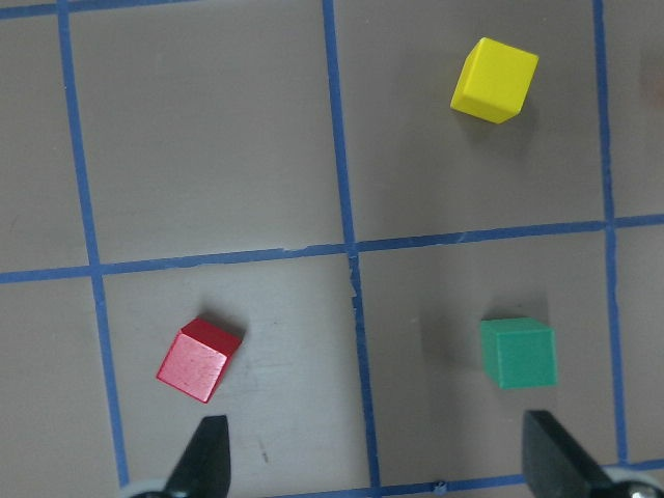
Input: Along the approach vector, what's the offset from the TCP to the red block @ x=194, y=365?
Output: 23.4 cm.
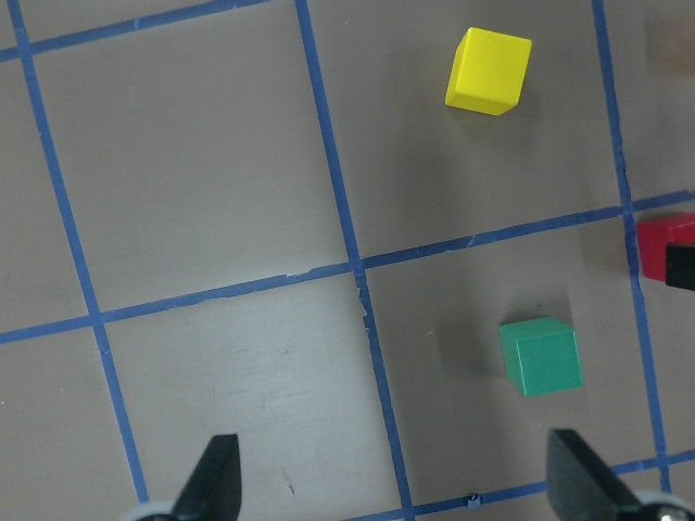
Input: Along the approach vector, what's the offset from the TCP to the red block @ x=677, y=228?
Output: 23.9 cm.
